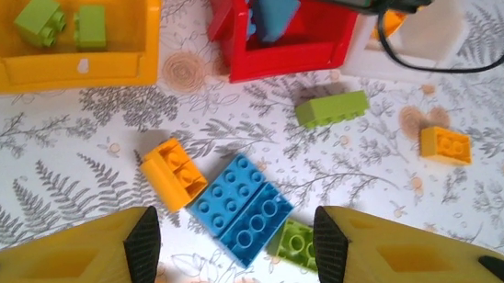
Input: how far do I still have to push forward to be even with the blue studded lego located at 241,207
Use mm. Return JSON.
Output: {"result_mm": 151}
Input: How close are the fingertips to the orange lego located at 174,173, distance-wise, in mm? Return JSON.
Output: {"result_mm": 194}
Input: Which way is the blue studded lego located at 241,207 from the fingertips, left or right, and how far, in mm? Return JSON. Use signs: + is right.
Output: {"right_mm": 7}
